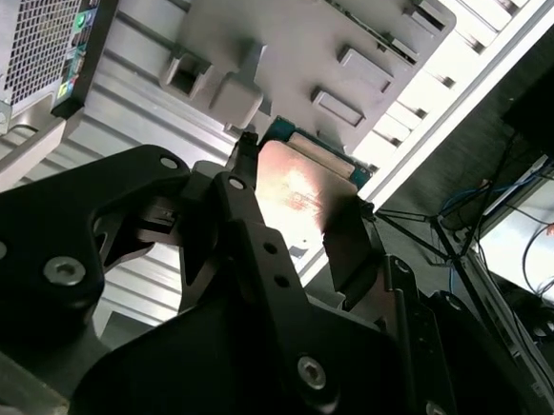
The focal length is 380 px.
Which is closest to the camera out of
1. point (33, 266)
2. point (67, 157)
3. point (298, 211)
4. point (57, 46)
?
point (33, 266)

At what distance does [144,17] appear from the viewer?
357mm

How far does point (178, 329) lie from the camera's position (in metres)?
0.067

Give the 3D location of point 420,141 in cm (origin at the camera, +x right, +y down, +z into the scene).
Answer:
(16.1, -7.4, 42.7)

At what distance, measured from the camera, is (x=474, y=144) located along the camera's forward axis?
1.326m

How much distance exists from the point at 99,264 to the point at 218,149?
14.85 inches

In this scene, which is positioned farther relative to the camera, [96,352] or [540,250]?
[540,250]

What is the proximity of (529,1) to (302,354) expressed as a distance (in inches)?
16.50

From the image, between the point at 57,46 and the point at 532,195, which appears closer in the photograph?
the point at 57,46

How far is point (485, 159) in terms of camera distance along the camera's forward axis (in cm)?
135.9

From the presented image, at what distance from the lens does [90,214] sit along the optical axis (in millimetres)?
76

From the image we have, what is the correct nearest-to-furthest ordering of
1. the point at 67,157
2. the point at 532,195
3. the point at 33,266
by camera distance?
1. the point at 33,266
2. the point at 67,157
3. the point at 532,195

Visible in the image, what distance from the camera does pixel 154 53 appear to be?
376 millimetres

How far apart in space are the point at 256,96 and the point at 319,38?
0.148 m

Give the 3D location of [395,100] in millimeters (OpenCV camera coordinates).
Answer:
(122, -111, 393)

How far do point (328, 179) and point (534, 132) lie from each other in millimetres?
1251

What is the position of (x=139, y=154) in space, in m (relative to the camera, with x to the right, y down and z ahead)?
(-0.037, -0.014, 0.101)

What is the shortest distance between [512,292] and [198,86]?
1785 millimetres

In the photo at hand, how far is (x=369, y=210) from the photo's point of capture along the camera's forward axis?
5.82 inches

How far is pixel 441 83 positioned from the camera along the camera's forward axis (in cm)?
38.9

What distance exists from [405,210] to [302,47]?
1.249 meters

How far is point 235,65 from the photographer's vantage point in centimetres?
37.6

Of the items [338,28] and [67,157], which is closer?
[338,28]
